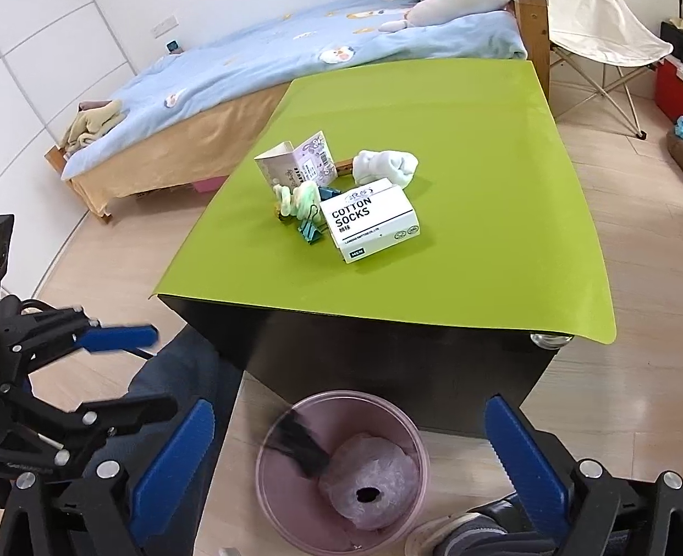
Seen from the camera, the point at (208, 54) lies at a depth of 1.417 m.
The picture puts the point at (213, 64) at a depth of 1.149 m.
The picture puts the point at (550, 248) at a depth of 0.241 m.
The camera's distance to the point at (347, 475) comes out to 0.489 m.
